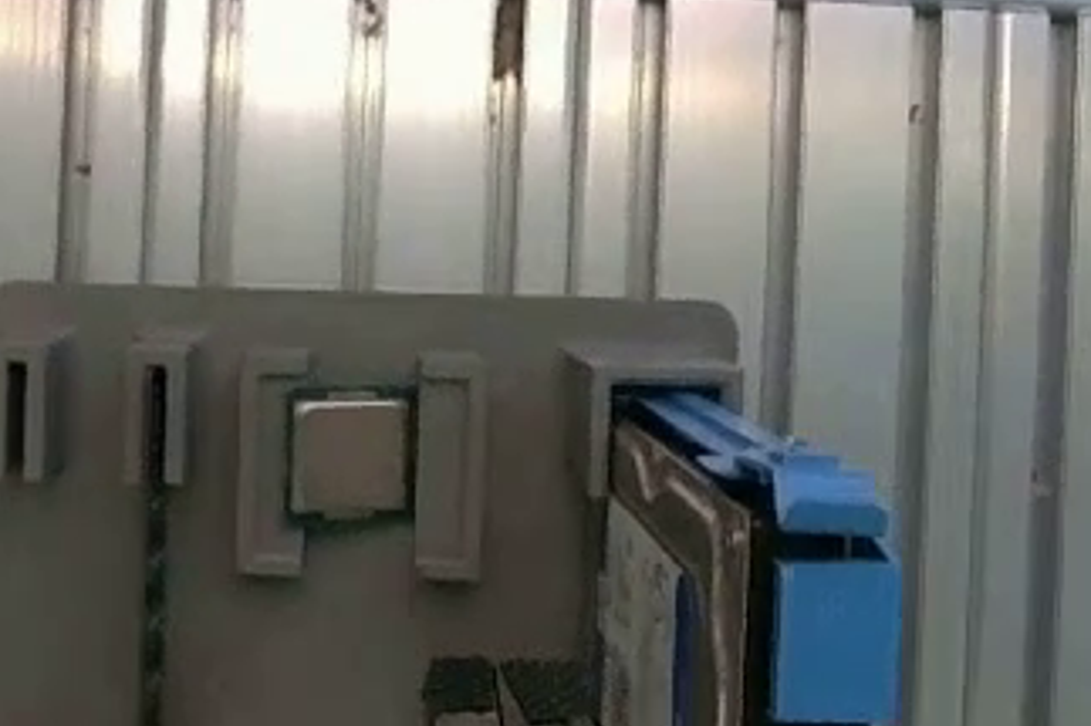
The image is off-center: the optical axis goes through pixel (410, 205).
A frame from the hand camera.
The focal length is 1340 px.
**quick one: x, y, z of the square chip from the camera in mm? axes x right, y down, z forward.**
(-17, 66, 357)

